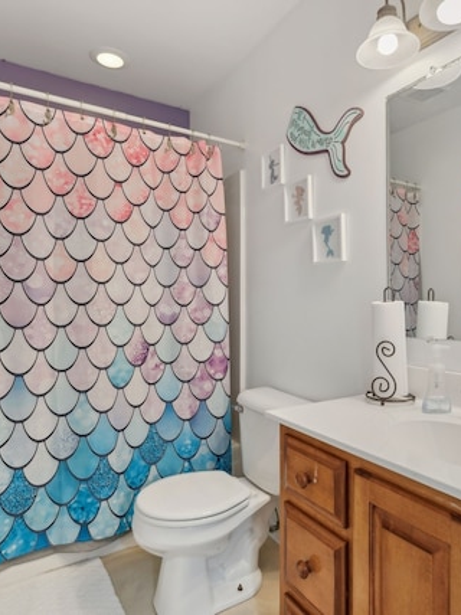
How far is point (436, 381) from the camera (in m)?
1.236
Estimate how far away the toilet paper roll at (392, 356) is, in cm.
134.1
